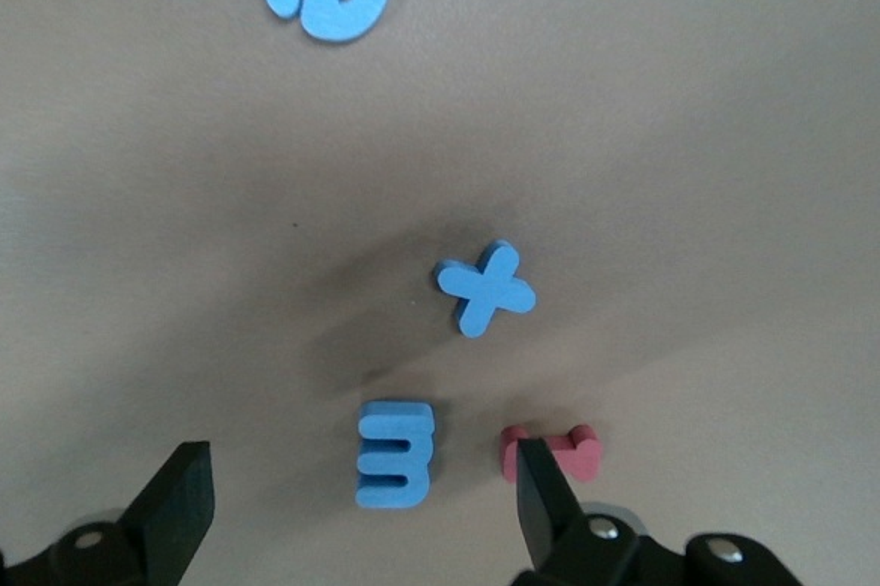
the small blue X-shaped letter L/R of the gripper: right
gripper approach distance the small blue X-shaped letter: 9 millimeters
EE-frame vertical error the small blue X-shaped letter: 47 millimeters up
